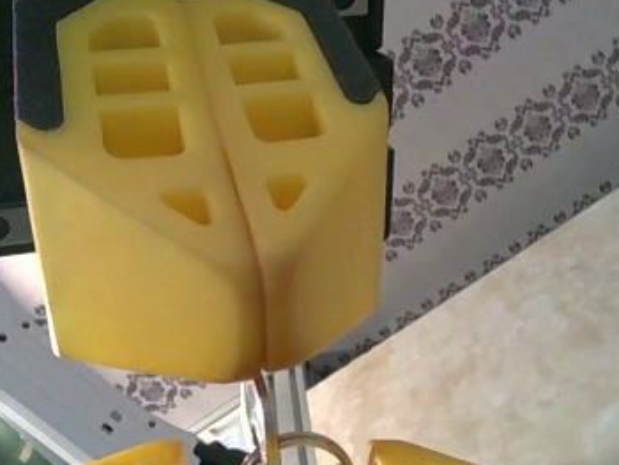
farthest of the spot at pixel (229, 393) and the spot at pixel (124, 202): the spot at pixel (229, 393)
the spot at pixel (520, 25) depth from viewpoint: 0.720 meters
the spot at pixel (22, 381) camera depth: 0.447 meters
z offset the spot at pixel (568, 253) from the spot at pixel (618, 448): 0.196 meters
the spot at pixel (98, 338) distance from lens: 0.091 meters
